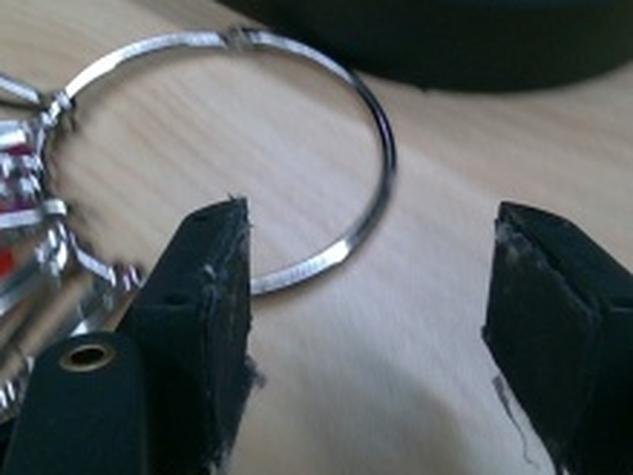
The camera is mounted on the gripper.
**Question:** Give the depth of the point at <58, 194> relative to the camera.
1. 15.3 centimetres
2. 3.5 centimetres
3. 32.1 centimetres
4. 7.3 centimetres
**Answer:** 1. 15.3 centimetres

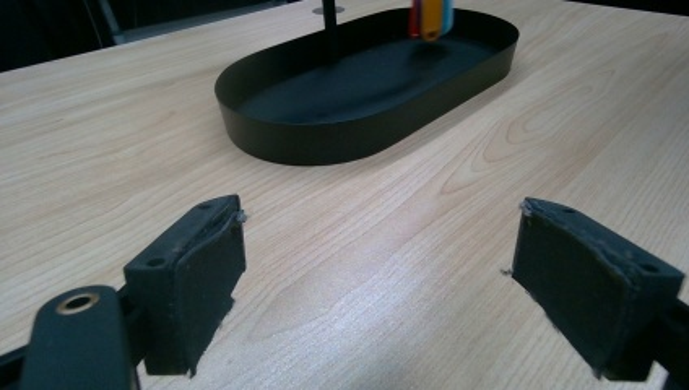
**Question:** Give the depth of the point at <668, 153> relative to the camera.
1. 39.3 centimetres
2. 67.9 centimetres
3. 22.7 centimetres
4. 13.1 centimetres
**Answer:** 3. 22.7 centimetres

